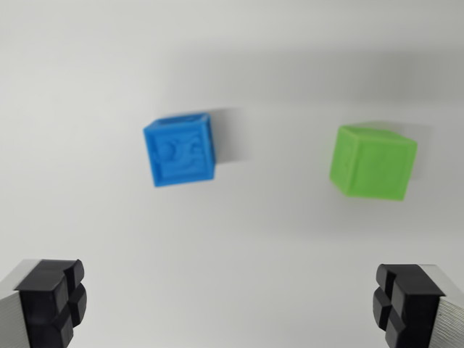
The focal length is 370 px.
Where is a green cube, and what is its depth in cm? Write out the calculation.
Pixel: (371, 162)
Edge pixels: (332, 157), (412, 170)
Apparent size = √((412 - 332)² + (170 - 157)²) = 81 px
Real size ≈ 7.5 cm
Distance = focal length · real size / apparent size = 370 · 7.5 / 81 = 34.3 cm
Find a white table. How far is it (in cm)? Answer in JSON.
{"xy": [232, 58], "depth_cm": 34.9}
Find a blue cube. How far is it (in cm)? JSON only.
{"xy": [180, 148], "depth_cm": 32.3}
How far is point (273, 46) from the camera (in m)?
0.347
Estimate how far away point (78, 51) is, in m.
0.344
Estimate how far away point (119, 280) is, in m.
0.409
